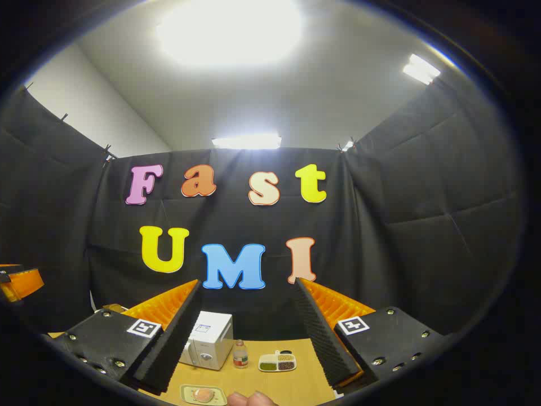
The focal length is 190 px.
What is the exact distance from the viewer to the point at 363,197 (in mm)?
978

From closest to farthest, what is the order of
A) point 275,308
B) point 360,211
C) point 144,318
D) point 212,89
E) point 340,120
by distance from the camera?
point 144,318, point 275,308, point 360,211, point 212,89, point 340,120

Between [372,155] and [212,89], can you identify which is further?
[212,89]

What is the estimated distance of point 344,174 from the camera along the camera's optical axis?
44.01 inches

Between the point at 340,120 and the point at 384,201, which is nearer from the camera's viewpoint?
the point at 384,201

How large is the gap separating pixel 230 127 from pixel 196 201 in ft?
7.01

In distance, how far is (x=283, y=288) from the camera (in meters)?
0.82

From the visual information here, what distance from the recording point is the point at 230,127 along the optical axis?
2596mm

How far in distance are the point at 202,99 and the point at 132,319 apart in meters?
2.66

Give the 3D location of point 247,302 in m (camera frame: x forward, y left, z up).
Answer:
(0.777, 0.098, -0.568)

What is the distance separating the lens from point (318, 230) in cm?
95.7

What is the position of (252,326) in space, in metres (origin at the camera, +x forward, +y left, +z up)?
(0.723, 0.067, -0.724)

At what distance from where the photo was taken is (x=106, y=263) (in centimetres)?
72.7

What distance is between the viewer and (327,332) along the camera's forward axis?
0.07m

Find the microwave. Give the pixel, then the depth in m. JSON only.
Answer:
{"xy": [207, 340], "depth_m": 0.396}

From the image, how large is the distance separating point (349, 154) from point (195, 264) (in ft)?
4.10

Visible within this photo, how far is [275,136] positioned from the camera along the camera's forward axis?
2.73m

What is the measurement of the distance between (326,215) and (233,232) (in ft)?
1.73
